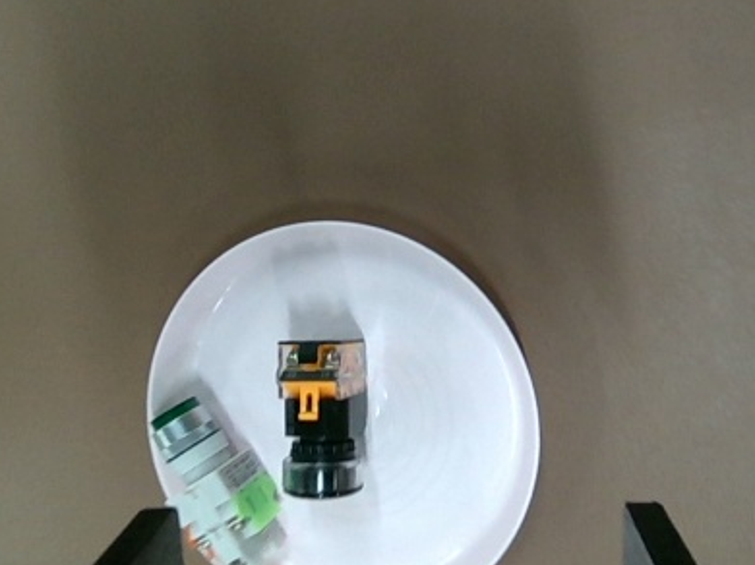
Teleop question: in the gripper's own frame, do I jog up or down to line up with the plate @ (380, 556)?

down

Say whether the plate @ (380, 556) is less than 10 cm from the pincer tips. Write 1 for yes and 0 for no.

0

